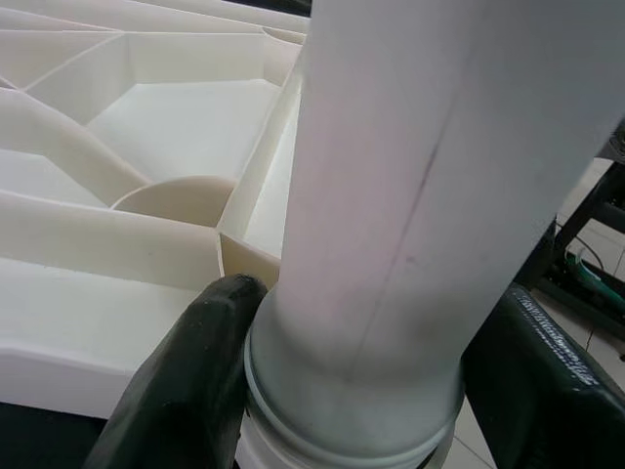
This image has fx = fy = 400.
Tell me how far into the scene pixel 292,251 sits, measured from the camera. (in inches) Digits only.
2.4

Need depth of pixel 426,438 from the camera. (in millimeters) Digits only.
69

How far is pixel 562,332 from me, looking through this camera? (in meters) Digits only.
0.067

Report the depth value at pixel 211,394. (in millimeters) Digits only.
59

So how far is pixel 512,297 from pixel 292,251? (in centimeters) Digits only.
4.2

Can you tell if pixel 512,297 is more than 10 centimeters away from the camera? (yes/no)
no

